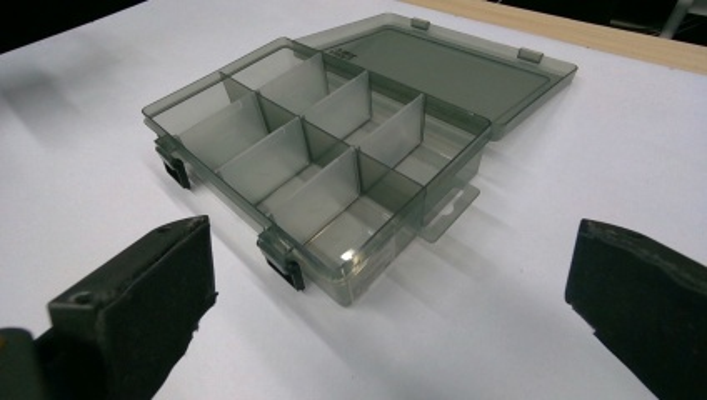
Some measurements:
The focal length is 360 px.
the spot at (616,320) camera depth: 3.0 inches.
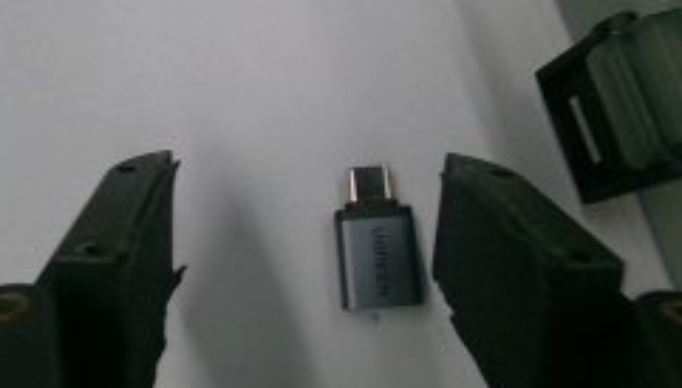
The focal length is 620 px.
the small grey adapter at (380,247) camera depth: 4.5 inches.
